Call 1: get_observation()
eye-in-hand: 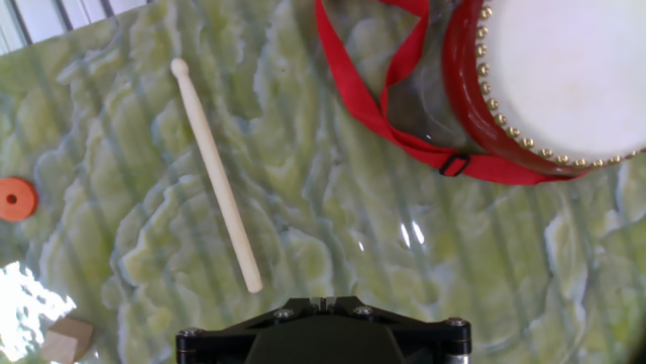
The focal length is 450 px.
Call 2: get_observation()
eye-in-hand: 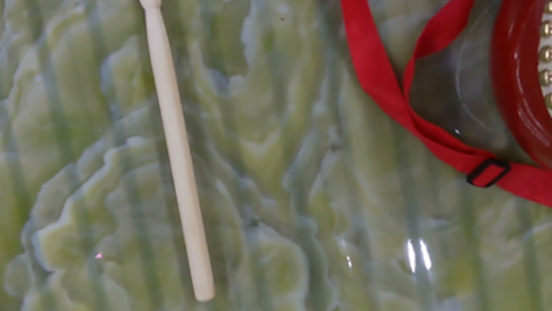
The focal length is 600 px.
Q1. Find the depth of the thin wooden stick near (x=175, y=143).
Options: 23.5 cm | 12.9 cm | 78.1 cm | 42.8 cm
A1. 42.8 cm

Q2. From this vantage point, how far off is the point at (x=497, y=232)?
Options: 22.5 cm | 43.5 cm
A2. 43.5 cm

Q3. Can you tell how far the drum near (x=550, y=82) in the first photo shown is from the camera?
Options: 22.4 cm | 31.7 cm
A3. 31.7 cm

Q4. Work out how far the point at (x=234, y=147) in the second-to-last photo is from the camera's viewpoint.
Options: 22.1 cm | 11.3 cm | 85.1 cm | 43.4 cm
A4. 43.4 cm

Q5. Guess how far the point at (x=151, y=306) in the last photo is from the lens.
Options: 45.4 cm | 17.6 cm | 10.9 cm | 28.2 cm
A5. 45.4 cm

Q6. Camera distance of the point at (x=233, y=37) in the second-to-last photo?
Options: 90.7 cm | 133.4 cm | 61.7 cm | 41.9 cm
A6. 41.9 cm

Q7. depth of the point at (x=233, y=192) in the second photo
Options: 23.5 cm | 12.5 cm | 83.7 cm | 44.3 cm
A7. 44.3 cm

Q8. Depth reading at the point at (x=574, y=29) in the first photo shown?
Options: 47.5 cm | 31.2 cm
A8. 31.2 cm

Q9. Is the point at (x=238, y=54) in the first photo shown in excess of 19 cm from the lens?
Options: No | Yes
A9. Yes

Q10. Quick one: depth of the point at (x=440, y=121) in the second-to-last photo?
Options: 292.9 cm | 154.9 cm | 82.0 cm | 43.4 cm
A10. 43.4 cm

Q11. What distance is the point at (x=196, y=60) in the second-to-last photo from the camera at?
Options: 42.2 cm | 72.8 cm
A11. 42.2 cm

